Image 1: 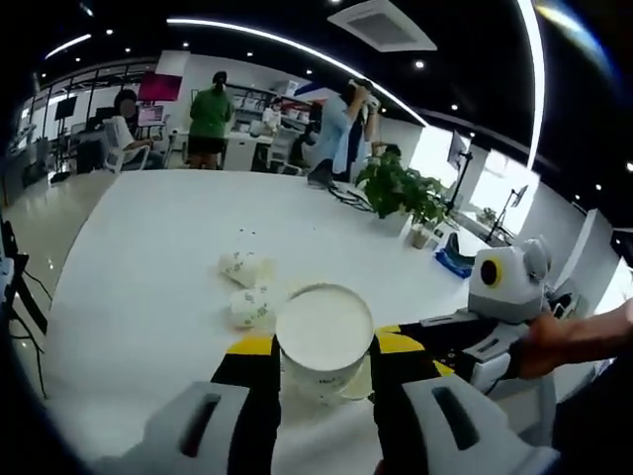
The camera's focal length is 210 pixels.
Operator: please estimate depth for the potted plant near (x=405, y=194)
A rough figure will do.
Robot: Approx. 722 millimeters
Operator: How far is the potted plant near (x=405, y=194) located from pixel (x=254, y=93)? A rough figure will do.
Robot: Approx. 4693 millimeters
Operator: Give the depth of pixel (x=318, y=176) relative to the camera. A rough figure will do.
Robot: Approx. 1102 millimeters
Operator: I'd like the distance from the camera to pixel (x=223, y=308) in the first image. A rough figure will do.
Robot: Approx. 307 millimeters
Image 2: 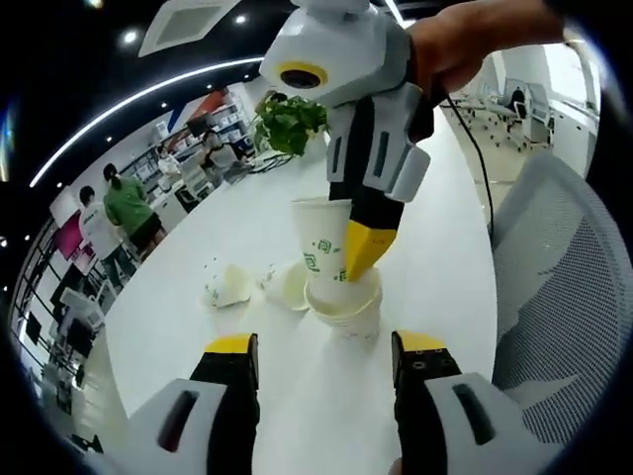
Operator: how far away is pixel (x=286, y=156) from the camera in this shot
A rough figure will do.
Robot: Approx. 1017 millimeters
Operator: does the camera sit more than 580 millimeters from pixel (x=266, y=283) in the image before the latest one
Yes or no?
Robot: No
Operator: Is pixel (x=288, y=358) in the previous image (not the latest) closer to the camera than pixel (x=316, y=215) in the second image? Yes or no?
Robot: Yes
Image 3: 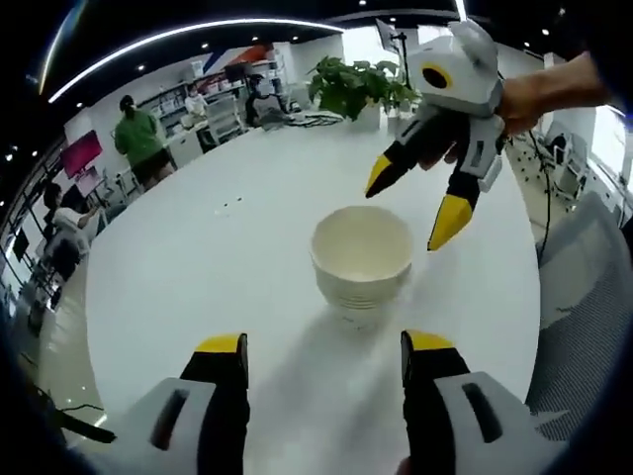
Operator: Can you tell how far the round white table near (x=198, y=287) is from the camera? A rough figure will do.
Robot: Approx. 276 millimeters
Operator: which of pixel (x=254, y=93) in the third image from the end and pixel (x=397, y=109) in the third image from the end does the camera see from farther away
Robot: Pixel (x=397, y=109) in the third image from the end
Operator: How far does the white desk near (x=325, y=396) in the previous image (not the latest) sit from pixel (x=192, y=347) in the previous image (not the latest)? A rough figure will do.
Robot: Approx. 276 millimeters
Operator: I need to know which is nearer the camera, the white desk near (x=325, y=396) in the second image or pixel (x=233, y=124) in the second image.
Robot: The white desk near (x=325, y=396) in the second image
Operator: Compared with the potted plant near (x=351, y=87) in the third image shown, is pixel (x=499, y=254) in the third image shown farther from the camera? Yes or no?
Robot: No
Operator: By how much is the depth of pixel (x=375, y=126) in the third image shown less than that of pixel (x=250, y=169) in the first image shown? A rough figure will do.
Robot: 1923 millimeters
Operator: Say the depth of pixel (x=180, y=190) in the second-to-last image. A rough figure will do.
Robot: Approx. 2302 millimeters
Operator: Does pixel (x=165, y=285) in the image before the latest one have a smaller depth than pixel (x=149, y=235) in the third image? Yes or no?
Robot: No
